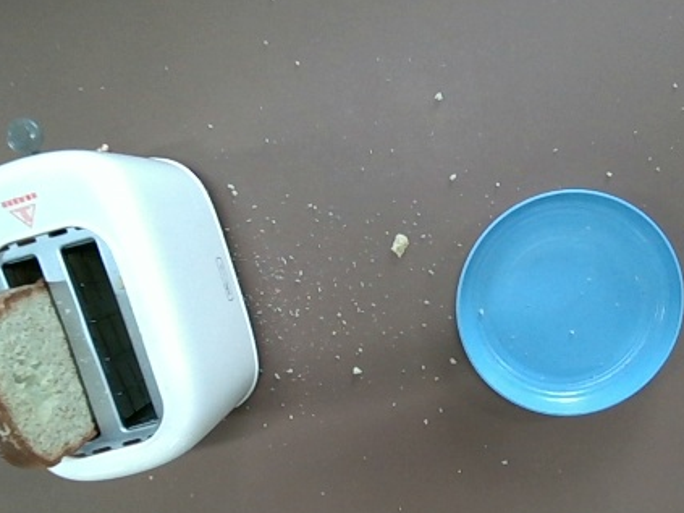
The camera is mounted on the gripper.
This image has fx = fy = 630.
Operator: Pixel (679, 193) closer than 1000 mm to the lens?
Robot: Yes
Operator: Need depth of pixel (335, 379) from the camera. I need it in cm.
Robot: 57.6 cm.
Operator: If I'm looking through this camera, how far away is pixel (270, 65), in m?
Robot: I'd estimate 0.562 m.
